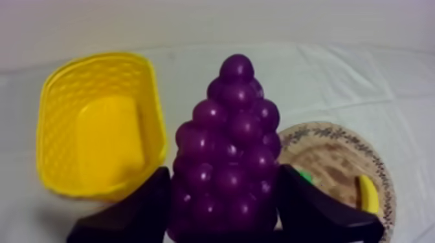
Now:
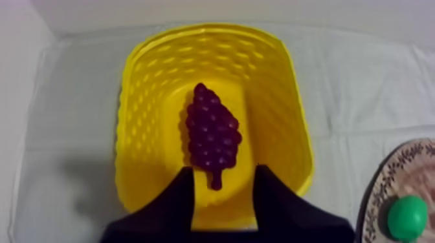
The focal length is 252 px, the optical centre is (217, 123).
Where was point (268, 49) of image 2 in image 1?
[142, 66]
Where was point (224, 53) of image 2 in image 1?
[114, 74]
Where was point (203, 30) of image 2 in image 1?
[94, 59]
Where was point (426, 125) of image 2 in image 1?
[316, 110]
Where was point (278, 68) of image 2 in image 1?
[148, 80]
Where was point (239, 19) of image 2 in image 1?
[136, 46]
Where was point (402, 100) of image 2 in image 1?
[286, 92]
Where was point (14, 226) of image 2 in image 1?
out of view
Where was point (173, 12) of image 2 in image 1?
[84, 46]
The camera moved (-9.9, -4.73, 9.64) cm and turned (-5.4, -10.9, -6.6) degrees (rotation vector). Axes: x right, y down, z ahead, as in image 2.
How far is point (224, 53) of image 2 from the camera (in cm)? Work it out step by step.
In image 1: (114, 74)
Lens distortion: too large to triangulate
Depth ≈ 33.6 cm
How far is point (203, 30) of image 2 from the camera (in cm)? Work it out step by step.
In image 1: (94, 59)
Lens distortion: too large to triangulate
Depth ≈ 29.7 cm
